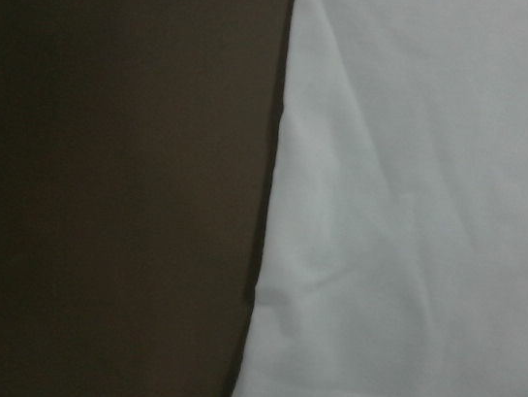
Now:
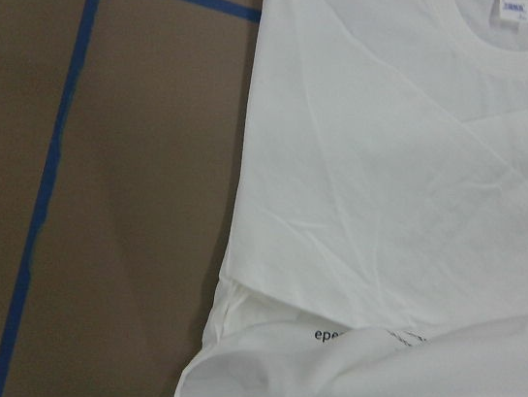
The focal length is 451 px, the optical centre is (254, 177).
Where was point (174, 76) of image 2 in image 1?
out of view
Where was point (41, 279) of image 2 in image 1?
out of view
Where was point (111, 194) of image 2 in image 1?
out of view
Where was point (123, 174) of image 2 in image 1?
out of view
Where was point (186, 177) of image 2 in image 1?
out of view
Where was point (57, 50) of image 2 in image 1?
out of view
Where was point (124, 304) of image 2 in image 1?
out of view
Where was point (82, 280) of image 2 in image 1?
out of view
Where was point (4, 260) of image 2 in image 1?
out of view
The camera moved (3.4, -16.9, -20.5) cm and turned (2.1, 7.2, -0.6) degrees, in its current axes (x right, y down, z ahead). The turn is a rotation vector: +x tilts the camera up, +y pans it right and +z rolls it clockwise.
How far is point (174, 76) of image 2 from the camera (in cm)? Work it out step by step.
Match in image 1: out of view, so can't triangulate
Estimated depth ≈ 35.1 cm
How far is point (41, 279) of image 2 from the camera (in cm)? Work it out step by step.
Match in image 1: out of view, so can't triangulate
Estimated depth ≈ 32.0 cm
